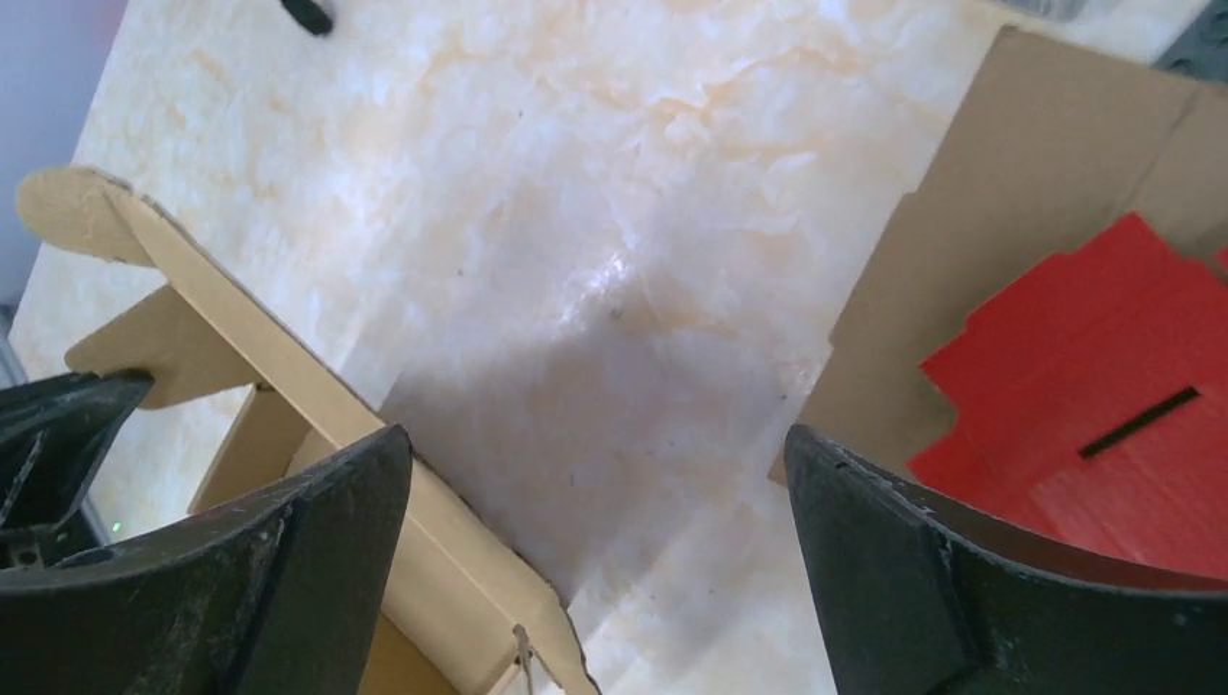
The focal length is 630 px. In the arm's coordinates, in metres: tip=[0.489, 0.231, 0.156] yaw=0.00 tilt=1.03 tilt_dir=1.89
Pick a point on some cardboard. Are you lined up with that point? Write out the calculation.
Cardboard: at (1085, 141)
Going straight down, the gripper lands at: (746, 422)
Offset right in the picture ≈ 0.118 m
Offset up in the picture ≈ 0.091 m
Picture right, in the arm's axes = (cos(yaw), sin(yaw)) = (cos(0.00), sin(0.00)) = (1.000, 0.000)
Picture up, in the arm's axes = (-sin(yaw), cos(yaw)) = (0.000, 1.000)
Move = offset right * picture right + offset up * picture up = 0.118 * (1.000, 0.000) + 0.091 * (0.000, 1.000) = (0.118, 0.091) m
Target = tip + move = (0.489, 0.231) + (0.118, 0.091) = (0.607, 0.322) m
Distance to move = sqrt(0.118^2 + 0.091^2) = 0.149 m
Lined up (within 0.02 m)? 0.149 >= 0.02, so no
